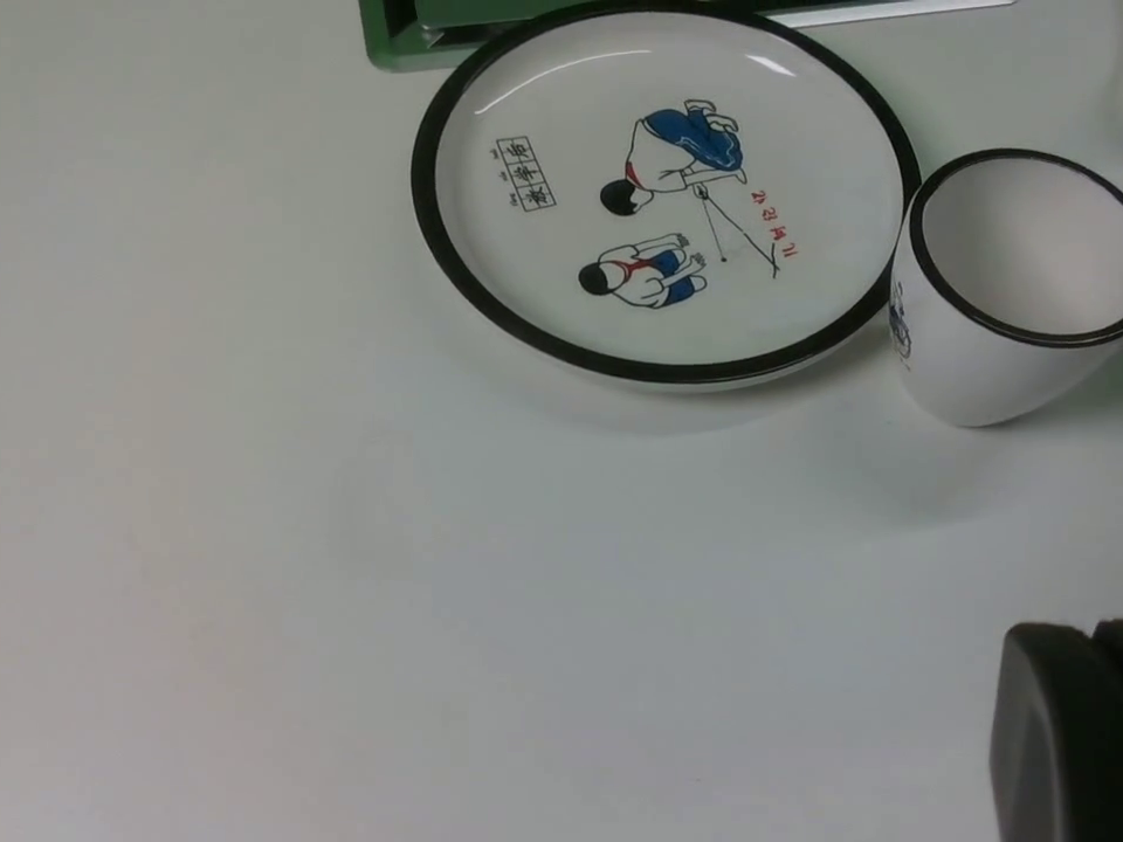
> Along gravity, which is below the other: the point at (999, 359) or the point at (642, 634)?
the point at (642, 634)
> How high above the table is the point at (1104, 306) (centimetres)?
6.1cm
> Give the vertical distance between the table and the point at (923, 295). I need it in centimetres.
6.9cm
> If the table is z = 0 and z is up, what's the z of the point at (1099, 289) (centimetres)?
6.0cm
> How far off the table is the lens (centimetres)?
31.3cm
